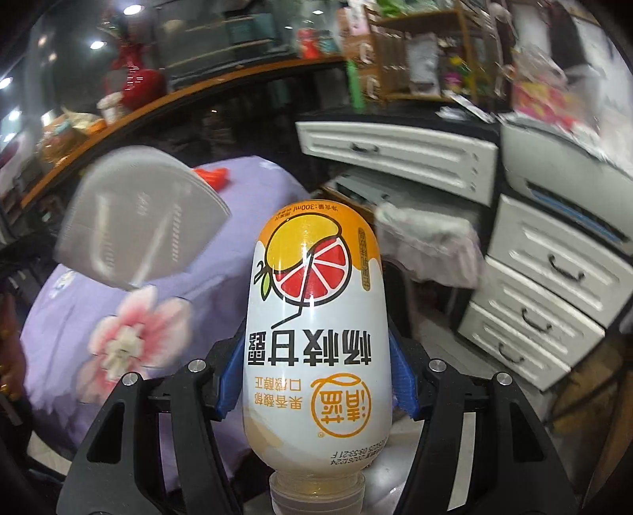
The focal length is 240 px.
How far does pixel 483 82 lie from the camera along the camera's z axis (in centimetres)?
47.0

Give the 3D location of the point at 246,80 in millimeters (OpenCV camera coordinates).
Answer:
(-285, -708, 763)

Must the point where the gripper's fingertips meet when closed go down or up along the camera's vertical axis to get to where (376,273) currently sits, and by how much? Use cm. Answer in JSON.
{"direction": "up", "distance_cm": 2.9}

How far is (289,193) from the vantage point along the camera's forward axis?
342 millimetres

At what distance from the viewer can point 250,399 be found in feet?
0.242

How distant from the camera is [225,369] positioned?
2.95 inches

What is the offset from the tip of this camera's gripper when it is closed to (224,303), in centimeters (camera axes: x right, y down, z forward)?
(-8.1, 0.5, 6.9)

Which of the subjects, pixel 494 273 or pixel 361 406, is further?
pixel 494 273

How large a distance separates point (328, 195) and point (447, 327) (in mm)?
753

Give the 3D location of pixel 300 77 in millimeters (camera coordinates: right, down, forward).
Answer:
(-101, -1065, 1170)

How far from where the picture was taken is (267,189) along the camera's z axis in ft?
1.157

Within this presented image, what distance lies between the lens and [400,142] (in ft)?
1.866

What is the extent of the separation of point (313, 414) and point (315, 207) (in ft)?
0.257

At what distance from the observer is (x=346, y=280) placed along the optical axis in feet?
0.283

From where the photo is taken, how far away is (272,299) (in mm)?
85

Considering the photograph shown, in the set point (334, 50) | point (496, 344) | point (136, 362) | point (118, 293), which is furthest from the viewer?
point (334, 50)

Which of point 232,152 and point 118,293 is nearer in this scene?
point 118,293

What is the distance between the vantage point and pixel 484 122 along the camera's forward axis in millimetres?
399

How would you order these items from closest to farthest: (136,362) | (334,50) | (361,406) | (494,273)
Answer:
(361,406) → (136,362) → (494,273) → (334,50)

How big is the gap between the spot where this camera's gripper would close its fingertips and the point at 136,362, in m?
0.165

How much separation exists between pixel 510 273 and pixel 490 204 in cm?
18.2

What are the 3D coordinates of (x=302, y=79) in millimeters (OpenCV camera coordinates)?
(-87, -1056, 1173)

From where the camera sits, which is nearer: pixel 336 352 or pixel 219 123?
pixel 336 352

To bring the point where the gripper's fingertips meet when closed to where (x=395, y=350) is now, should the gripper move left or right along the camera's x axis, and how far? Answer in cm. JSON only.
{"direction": "right", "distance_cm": 3.0}

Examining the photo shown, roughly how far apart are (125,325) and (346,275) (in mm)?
239

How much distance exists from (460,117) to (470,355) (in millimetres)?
770

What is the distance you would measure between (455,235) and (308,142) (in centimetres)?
66.9
